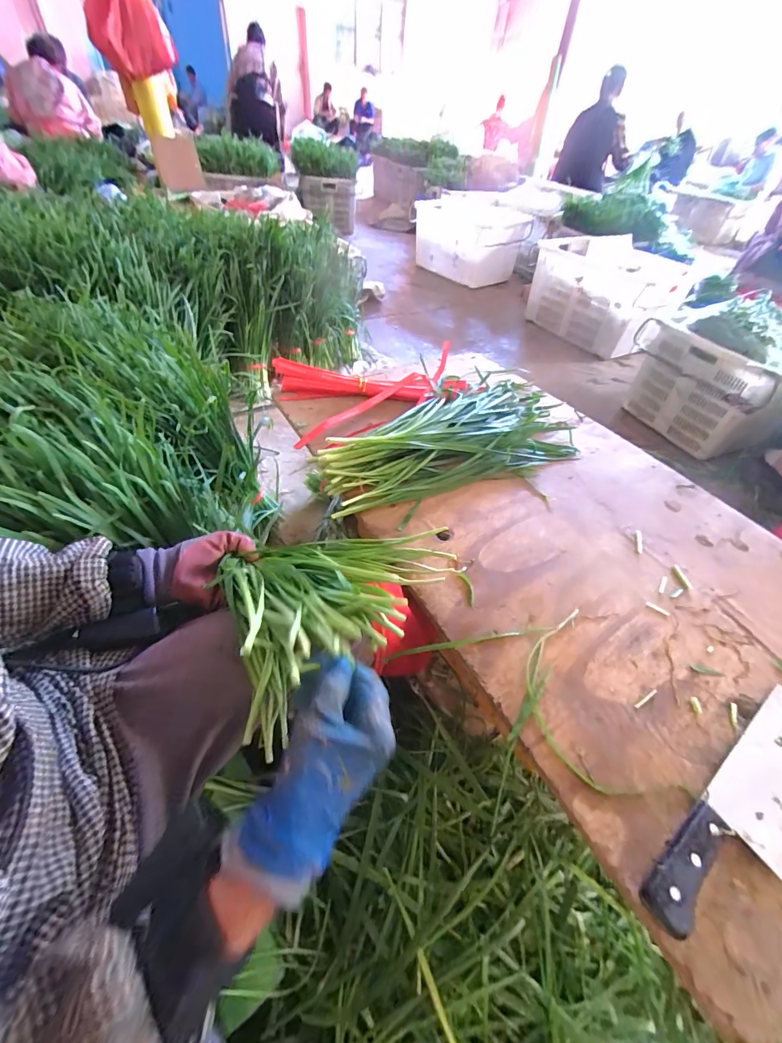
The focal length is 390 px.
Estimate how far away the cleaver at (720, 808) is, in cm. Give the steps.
Opposite edges: (781, 685), (639, 896)
True span ≈ 20.9 cm
Span in the image = √((781 - 639)² + (896 - 685)²) = 254 px
Depth = focal length · true span / span in the image = 390 · 20.9 / 254 = 32.1 cm
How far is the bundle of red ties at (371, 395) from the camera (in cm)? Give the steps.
Opposite edges: (271, 367), (448, 351)
True span ≈ 33.2 cm
Span in the image = √((448 - 271)² + (367 - 351)²) = 178 px
Depth = focal length · true span / span in the image = 390 · 33.2 / 178 = 72.7 cm
